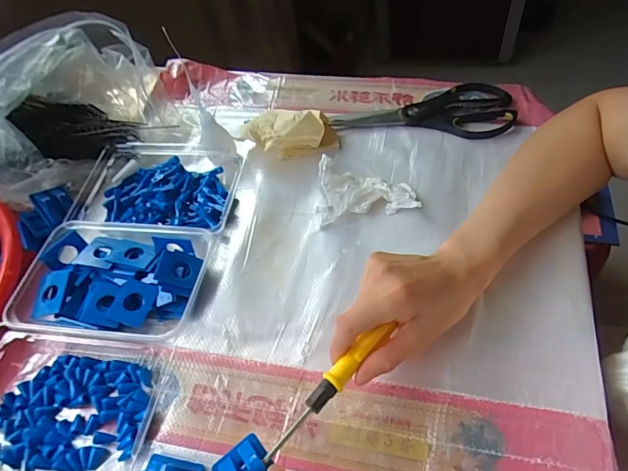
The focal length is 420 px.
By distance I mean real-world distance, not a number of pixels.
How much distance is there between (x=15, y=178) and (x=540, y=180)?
0.553 m

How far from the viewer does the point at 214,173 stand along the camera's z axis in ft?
1.614

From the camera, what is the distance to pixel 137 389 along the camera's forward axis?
1.203 feet

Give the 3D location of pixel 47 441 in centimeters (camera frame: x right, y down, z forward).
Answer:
(-21.1, 16.4, 35.3)

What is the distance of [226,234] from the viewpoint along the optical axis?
46.9 centimetres

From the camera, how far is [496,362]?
333mm

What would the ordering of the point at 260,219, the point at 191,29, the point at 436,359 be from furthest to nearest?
the point at 191,29, the point at 260,219, the point at 436,359

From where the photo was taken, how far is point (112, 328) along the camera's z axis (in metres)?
0.385

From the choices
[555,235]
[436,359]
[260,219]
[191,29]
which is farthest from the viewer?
[191,29]

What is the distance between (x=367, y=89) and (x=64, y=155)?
37.2 cm

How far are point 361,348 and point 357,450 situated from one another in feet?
0.257

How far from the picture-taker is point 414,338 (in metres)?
0.310

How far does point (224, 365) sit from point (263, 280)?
0.286ft

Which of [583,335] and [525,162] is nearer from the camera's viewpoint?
[583,335]

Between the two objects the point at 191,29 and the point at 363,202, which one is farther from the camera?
the point at 191,29

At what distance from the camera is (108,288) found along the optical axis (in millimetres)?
407

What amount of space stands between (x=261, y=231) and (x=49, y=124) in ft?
1.032

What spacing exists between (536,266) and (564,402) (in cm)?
11.8

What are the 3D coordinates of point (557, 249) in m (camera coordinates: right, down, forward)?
(0.232, 0.013, 0.378)

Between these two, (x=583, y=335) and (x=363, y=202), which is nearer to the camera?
(x=583, y=335)

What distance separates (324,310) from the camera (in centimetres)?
38.6

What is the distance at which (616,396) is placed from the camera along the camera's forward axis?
0.336 metres

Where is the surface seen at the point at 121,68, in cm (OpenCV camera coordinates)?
(-24.3, -21.3, 55.6)
